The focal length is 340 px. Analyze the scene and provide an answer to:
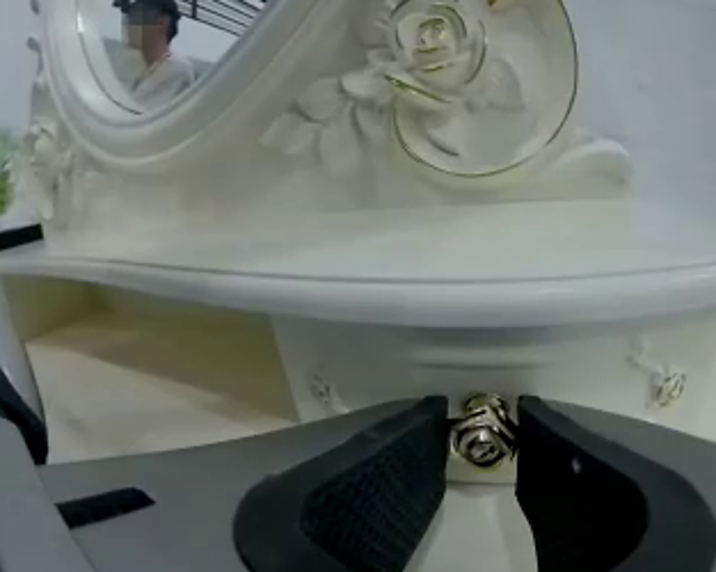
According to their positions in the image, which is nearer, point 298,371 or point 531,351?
point 531,351

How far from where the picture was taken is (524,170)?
0.17 meters

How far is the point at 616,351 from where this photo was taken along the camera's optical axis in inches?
3.63

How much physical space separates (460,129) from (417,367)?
0.14m

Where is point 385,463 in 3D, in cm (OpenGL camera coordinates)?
(0.5, -4.4, -8.3)

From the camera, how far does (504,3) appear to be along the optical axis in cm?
13.9

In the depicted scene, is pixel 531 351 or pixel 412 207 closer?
pixel 531 351

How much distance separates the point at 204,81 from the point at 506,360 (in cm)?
26.6

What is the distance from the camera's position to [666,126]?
0.13 m

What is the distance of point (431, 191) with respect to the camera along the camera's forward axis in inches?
7.80

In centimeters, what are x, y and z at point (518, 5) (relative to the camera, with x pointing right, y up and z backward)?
(7.7, 15.3, -13.6)

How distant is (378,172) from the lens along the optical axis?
211 mm

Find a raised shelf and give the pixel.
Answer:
(417, 257)

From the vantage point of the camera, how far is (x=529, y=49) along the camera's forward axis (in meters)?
0.14

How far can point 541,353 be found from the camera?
100 mm

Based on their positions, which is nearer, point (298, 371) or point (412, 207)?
point (298, 371)

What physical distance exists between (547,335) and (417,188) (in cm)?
13.2

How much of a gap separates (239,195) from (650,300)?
26.4 cm
